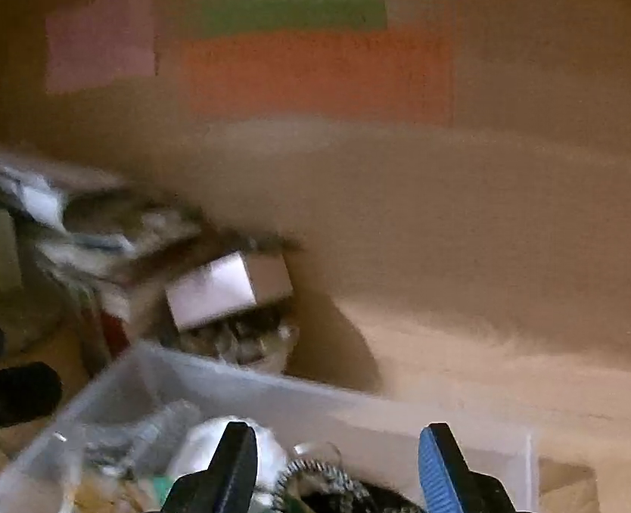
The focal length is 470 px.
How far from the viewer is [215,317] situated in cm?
32.4

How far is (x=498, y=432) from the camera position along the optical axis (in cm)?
22.1

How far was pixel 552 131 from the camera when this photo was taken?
0.265m

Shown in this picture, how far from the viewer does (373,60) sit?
0.959 feet

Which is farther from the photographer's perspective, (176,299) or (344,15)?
(176,299)

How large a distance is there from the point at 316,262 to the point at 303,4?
19.4cm

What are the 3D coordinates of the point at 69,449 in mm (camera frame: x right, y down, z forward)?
(-138, 101, 218)

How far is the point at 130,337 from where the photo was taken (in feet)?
1.058

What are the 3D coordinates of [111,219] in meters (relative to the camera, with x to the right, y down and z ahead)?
(-0.153, -0.032, 0.331)

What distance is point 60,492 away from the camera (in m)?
0.208

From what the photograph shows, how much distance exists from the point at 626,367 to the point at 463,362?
13.4 centimetres

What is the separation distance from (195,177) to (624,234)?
0.326 m

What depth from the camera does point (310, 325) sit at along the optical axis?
1.264 ft

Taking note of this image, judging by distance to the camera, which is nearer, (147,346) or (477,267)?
(147,346)

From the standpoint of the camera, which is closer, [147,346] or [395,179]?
[147,346]

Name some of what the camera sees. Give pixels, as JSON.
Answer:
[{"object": "clear plastic bin", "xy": [514, 451]}]

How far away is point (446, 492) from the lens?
8.6cm

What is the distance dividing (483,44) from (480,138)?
2.47 inches
